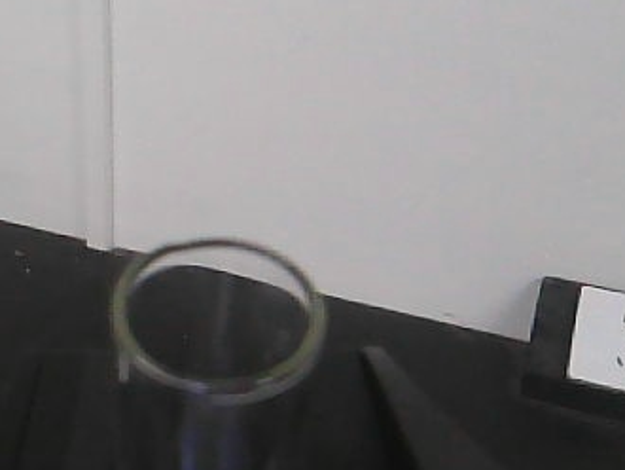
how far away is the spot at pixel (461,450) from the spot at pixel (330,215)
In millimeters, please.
792 millimeters.

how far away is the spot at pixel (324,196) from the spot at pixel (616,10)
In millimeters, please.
292 millimeters.

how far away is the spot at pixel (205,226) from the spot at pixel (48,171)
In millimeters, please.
183 millimeters.

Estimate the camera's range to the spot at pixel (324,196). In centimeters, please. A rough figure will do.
88 centimeters.

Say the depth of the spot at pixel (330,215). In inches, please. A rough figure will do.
35 inches.

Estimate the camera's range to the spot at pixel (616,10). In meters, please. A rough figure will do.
0.74 meters.

